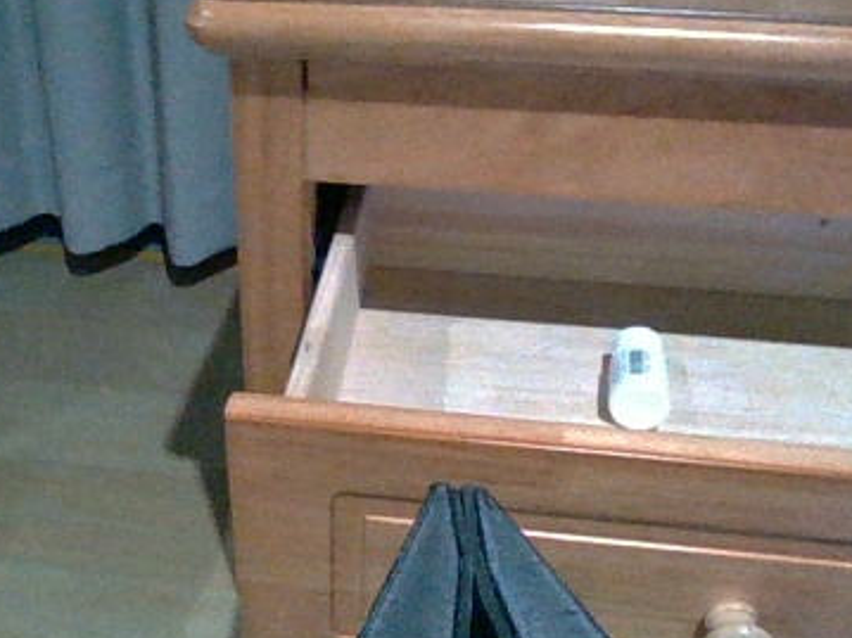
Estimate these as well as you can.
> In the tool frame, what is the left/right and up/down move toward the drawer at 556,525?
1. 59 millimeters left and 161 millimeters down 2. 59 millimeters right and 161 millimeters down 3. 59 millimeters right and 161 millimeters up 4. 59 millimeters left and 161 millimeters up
2.
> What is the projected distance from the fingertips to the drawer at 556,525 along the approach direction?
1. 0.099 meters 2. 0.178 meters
2.
